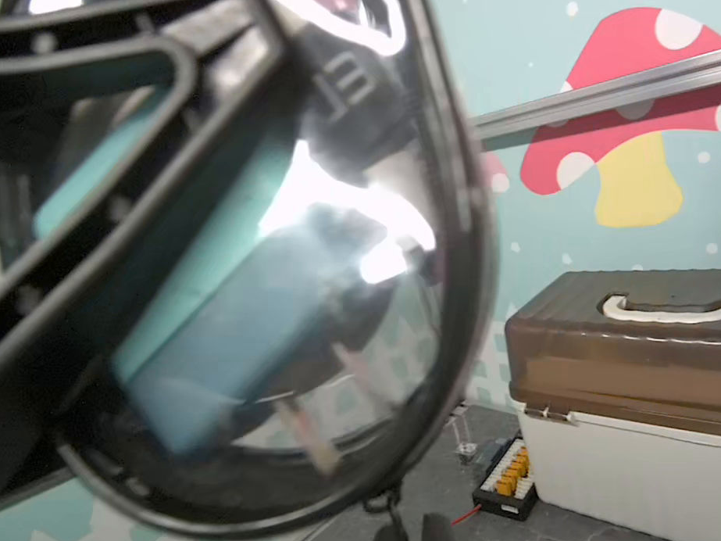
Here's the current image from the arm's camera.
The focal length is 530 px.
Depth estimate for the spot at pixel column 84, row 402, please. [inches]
3.3 inches.
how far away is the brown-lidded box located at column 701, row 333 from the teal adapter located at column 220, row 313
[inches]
About 18.8 inches apart.
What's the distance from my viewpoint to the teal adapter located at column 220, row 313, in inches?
Approximately 3.0 inches.
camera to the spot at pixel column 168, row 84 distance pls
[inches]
About 3.2 inches from the camera.
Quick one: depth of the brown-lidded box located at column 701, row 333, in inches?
I'd estimate 17.0 inches.
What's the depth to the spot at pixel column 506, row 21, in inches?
About 26.7 inches.
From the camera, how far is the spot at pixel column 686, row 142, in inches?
The spot at pixel column 686, row 142 sits about 21.7 inches away.
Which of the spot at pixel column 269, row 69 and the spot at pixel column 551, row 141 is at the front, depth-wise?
The spot at pixel column 269, row 69 is in front.
